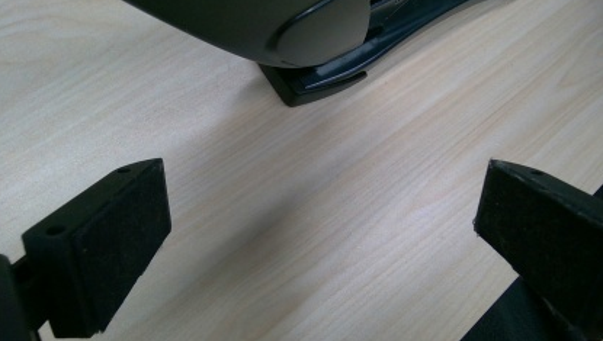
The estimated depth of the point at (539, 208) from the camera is 2.9 inches.
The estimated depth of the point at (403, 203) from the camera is 6.8 inches.
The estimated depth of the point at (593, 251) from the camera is 2.5 inches.
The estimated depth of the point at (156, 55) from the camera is 6.4 inches.
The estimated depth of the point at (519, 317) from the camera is 6.7 inches.
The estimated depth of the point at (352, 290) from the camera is 6.2 inches.
